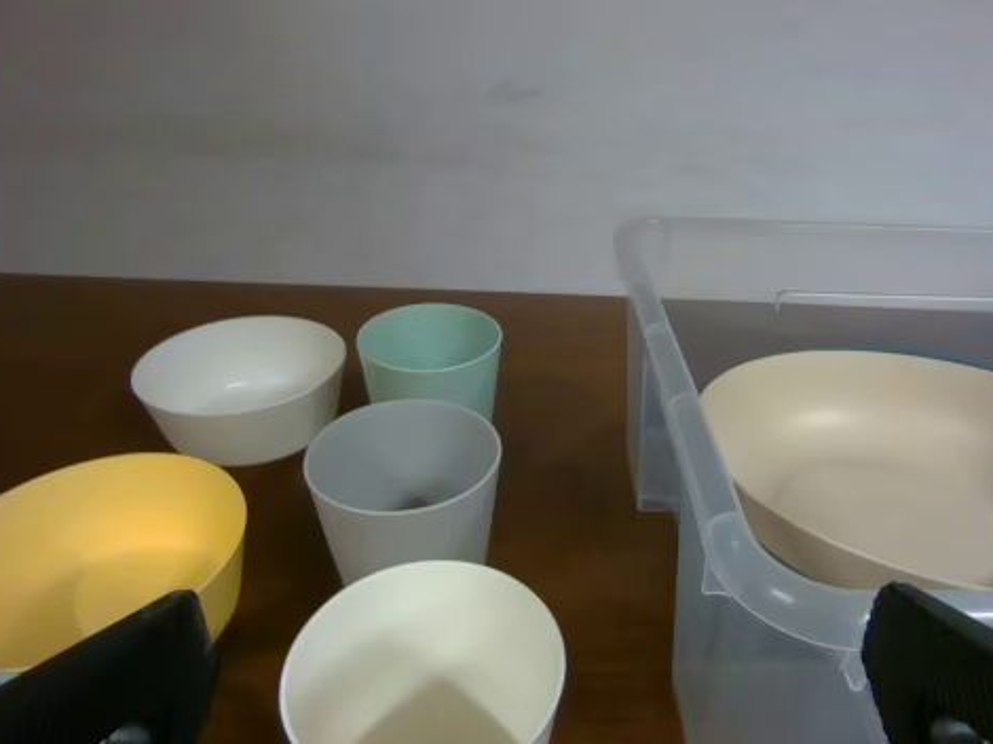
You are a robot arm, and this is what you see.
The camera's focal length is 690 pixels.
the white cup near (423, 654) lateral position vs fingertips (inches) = left: 1.6
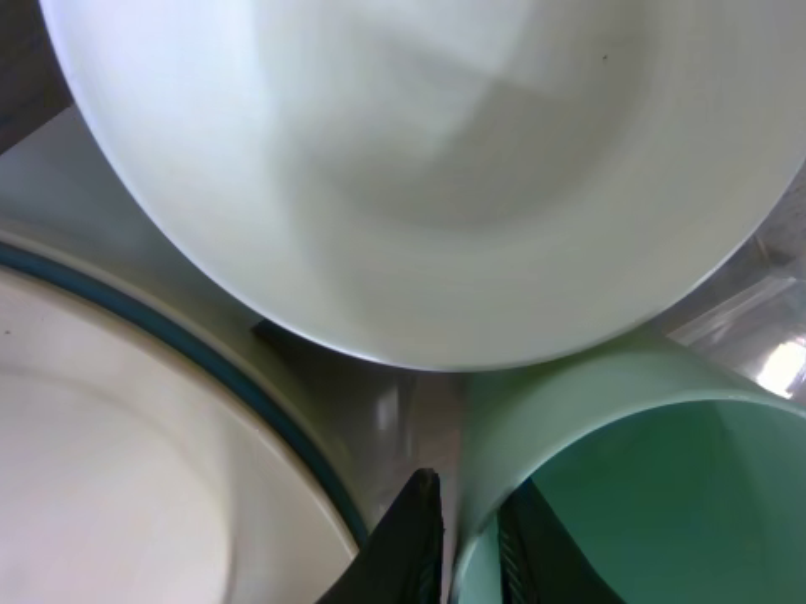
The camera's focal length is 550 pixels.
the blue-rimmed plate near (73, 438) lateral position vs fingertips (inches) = left: 4.1
